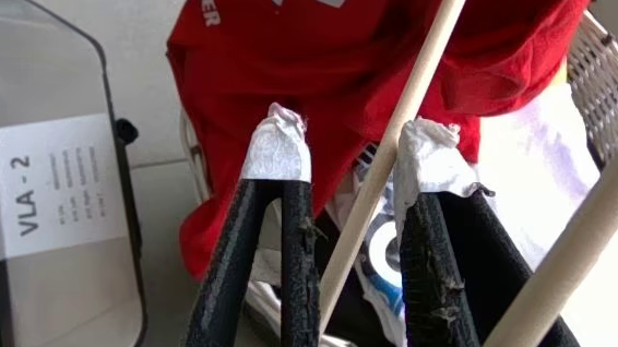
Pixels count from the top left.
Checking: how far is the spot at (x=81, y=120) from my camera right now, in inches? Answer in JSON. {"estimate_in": 21.9}
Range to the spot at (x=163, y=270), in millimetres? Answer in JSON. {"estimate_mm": 783}
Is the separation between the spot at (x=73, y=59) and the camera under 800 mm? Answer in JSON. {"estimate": true}
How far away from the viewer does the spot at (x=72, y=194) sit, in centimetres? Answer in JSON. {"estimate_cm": 53.6}
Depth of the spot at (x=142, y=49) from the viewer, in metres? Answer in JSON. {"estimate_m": 0.865}
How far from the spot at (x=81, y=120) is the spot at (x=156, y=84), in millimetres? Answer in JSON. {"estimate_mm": 308}
